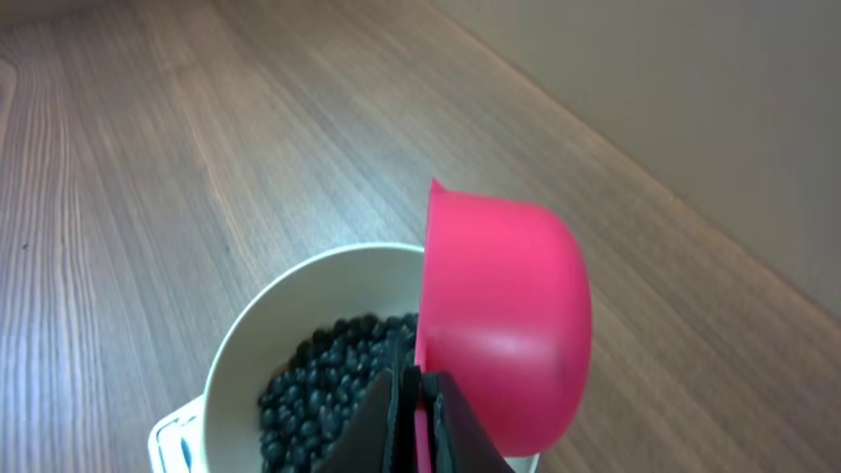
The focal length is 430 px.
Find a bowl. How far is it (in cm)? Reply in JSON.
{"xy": [358, 280], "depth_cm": 27.1}
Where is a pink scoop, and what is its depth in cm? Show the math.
Pixel: (506, 319)
Edges: (420, 314), (590, 329)
Size in the image = sqrt((590 - 420)^2 + (329 - 314)^2) = 171 px
Physical size ≈ 4.8 cm
Distance from the camera = focal length * physical size / size in the image = 430 * 4.8 / 171 = 12.1 cm
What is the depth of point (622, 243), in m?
0.372
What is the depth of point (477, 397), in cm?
11.2
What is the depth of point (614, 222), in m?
0.385
